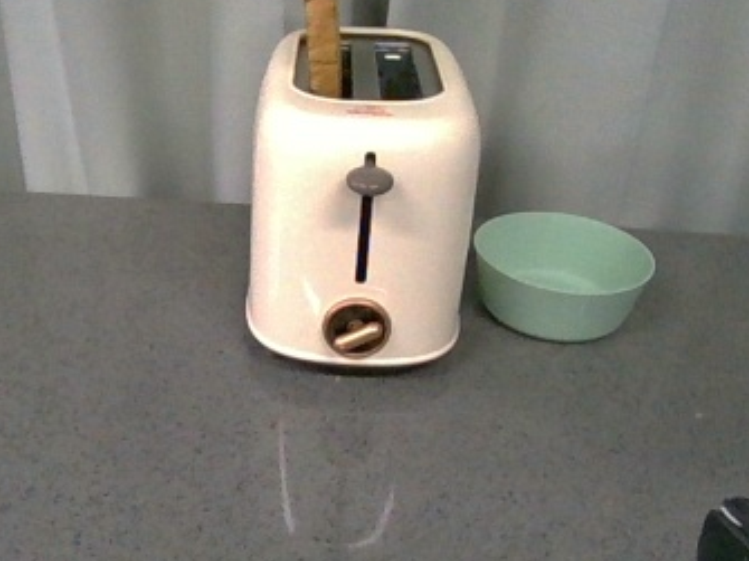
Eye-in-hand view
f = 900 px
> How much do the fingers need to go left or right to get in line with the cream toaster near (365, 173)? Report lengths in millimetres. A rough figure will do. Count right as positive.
47
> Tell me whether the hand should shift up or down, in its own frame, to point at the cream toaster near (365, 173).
down
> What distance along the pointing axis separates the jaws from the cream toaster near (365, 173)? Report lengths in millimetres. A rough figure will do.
362
